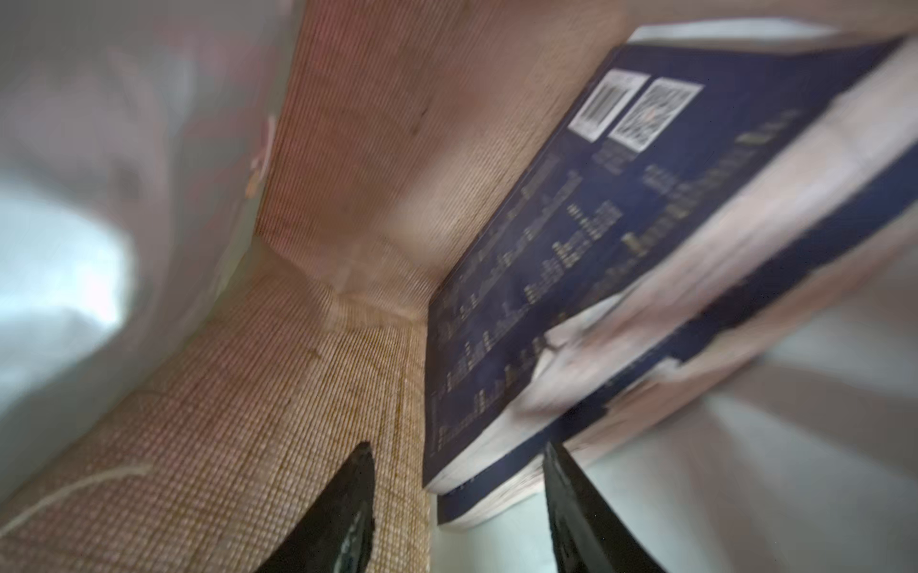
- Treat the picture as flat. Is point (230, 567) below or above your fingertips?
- Below
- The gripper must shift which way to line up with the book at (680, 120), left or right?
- Right
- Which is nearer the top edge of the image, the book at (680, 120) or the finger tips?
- The book at (680, 120)
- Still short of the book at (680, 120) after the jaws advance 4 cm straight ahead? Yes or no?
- Yes
